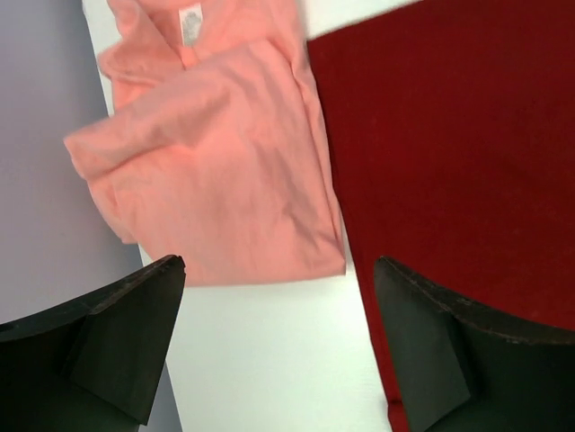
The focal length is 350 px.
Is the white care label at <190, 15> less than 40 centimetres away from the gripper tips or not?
Yep.

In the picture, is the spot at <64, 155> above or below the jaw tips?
Above.

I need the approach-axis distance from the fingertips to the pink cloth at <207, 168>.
About 14.6 centimetres.

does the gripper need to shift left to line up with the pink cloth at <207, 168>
Yep.

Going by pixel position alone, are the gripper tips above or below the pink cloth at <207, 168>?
Below.

